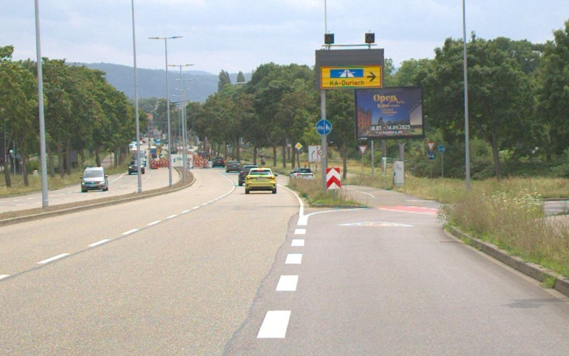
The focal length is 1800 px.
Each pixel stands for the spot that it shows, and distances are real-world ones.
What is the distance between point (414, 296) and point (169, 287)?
3.23 metres

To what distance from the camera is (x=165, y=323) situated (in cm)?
1710

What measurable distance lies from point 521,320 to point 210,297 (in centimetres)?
425

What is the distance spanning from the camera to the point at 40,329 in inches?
646

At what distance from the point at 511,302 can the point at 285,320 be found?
11.4 ft

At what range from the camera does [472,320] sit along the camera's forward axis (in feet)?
58.6

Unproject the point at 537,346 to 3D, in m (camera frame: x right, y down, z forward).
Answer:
(2.13, 1.41, 15.17)

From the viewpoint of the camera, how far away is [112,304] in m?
19.6

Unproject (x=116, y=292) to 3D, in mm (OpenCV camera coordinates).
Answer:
(-1987, 1346, 21203)

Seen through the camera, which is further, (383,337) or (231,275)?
(231,275)

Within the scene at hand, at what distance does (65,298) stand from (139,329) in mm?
3952

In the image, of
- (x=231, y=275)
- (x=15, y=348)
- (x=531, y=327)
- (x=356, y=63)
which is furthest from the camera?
(x=356, y=63)

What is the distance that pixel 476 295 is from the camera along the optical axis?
827 inches

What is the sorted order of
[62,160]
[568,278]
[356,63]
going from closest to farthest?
1. [568,278]
2. [62,160]
3. [356,63]

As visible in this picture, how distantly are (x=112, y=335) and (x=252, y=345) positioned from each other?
1480 millimetres

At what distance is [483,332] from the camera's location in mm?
16473

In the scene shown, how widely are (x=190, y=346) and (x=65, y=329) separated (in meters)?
1.94

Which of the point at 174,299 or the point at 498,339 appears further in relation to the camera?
the point at 174,299

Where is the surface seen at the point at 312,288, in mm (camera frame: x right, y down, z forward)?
(344, 1348, 22203)

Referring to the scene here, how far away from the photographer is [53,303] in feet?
63.2

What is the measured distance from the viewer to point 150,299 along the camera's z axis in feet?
66.5

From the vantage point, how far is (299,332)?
53.1 ft

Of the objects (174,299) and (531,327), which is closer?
(531,327)
